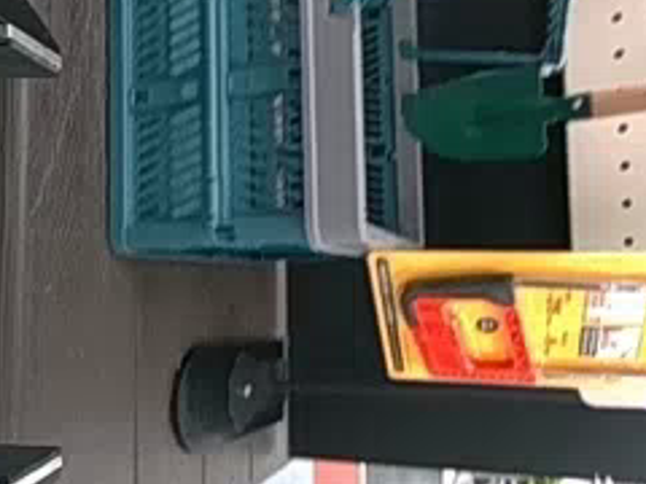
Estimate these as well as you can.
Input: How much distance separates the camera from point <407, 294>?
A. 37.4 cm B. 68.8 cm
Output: A
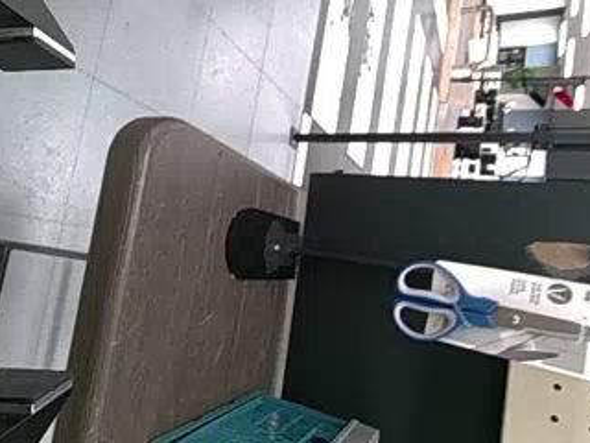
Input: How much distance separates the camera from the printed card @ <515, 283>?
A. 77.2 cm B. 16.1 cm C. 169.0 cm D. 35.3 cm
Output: D
